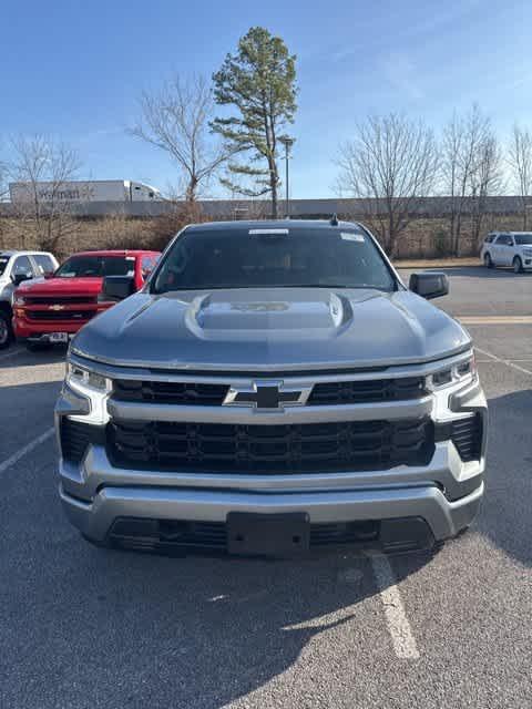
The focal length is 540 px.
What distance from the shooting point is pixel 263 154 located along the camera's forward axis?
1500 inches

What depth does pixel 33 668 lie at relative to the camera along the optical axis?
2.26 m

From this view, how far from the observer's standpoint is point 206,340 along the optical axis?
2316mm

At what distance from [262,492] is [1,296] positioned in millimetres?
8994

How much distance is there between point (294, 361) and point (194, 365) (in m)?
0.41

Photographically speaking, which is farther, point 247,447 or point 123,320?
point 123,320

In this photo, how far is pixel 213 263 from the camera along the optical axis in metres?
3.85

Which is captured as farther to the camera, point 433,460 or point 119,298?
point 119,298

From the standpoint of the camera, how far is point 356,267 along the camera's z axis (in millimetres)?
3801

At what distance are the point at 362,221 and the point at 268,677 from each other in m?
40.5

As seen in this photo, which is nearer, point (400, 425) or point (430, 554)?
point (400, 425)

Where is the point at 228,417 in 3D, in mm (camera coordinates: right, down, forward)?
(-151, 254, 2193)

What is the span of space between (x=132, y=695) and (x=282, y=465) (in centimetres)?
106

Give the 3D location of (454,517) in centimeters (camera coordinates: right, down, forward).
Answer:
(81, 70, 230)

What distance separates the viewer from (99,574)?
292cm

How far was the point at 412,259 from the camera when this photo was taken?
129ft

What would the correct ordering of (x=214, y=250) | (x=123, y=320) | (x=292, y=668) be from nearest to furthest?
(x=292, y=668)
(x=123, y=320)
(x=214, y=250)

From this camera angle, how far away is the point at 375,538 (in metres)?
2.23

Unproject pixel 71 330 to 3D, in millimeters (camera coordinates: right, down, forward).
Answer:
(-3085, -378, 8570)

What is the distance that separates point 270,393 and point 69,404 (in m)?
0.94

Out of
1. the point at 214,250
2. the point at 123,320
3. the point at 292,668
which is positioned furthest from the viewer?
the point at 214,250

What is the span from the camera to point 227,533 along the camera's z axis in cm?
218

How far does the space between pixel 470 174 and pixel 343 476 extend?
139ft
